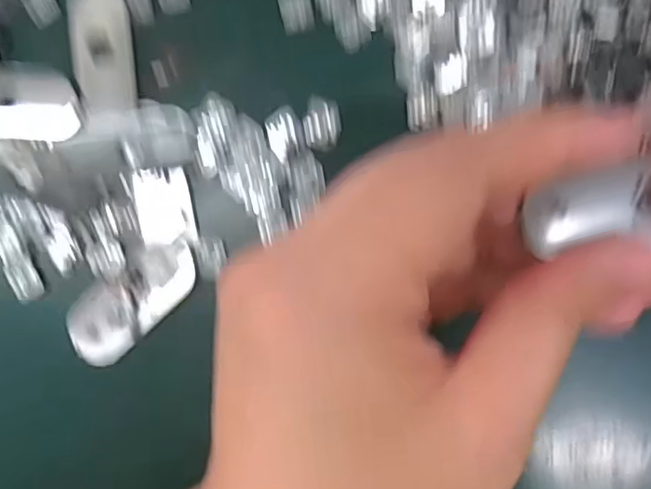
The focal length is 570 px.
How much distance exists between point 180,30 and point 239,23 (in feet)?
0.064

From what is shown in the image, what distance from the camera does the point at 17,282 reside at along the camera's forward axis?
0.625 feet

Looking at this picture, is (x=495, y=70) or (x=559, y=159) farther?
(x=495, y=70)

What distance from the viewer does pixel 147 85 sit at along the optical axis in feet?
0.621

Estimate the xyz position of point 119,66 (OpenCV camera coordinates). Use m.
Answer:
(-0.067, -0.058, 0.186)

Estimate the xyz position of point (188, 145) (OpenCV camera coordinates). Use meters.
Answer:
(-0.044, -0.032, 0.185)

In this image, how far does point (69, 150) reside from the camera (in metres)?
0.185

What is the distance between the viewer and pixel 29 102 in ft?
0.606

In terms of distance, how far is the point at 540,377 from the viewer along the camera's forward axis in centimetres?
11.4

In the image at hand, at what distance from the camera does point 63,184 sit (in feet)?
0.612

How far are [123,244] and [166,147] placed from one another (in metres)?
0.035

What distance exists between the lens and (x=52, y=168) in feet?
0.609

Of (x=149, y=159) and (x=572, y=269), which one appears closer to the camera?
(x=572, y=269)

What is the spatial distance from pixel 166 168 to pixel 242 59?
0.144 feet

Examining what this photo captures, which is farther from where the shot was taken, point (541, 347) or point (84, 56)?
point (84, 56)

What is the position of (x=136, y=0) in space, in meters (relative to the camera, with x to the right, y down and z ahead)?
(-0.062, -0.080, 0.187)

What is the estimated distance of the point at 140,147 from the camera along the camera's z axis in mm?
187

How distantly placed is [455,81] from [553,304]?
0.093 m

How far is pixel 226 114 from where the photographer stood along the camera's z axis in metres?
0.184

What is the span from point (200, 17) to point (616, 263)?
0.481 feet

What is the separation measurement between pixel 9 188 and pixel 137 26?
0.223 ft
